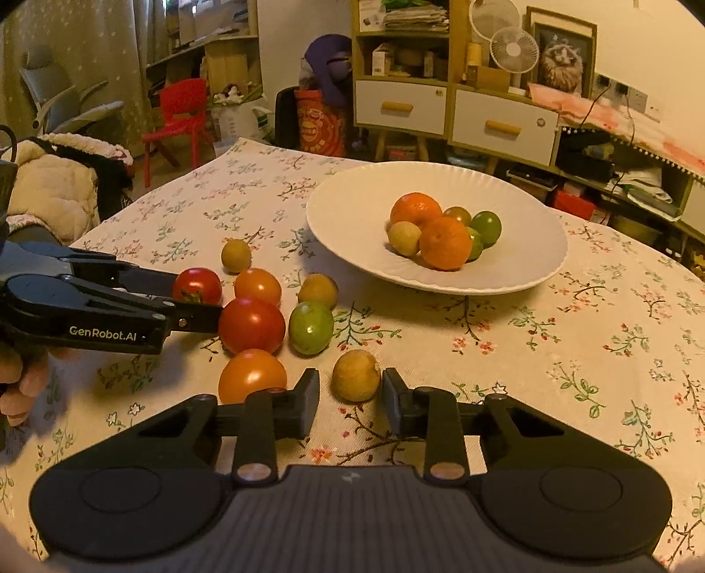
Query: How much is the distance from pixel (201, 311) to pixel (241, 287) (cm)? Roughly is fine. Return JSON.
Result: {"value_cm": 4}
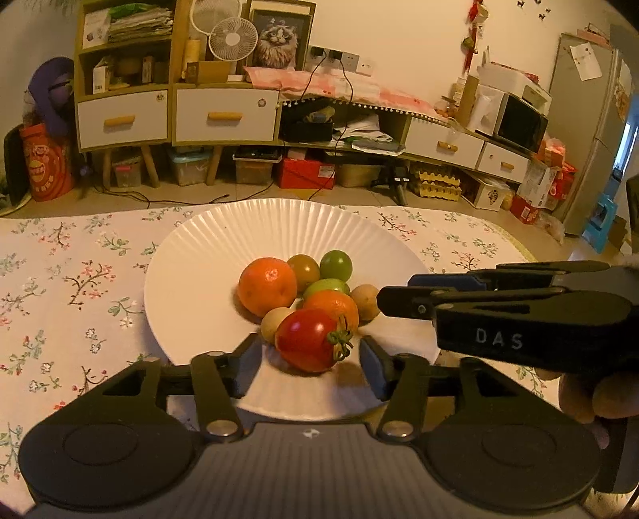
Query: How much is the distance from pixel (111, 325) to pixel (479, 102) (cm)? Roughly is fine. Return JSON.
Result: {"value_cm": 156}
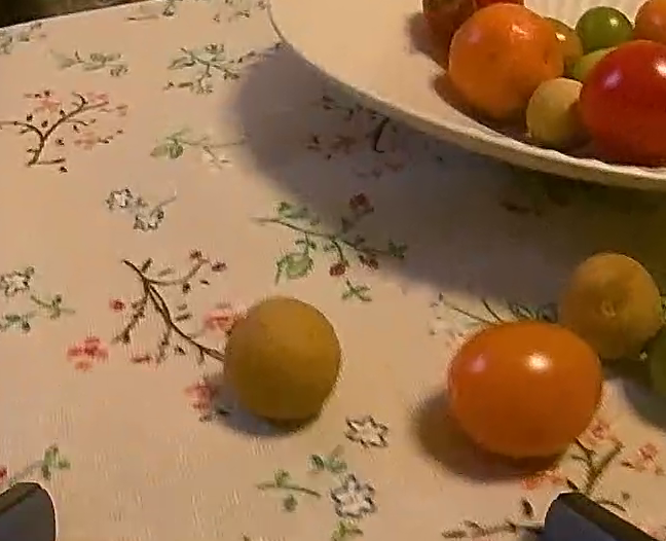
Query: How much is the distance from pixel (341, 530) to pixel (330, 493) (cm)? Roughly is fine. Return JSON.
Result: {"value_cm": 1}
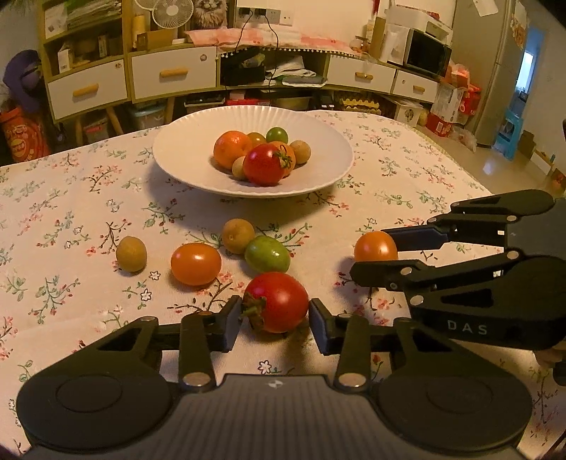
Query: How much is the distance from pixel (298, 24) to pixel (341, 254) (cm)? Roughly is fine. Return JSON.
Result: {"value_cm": 149}
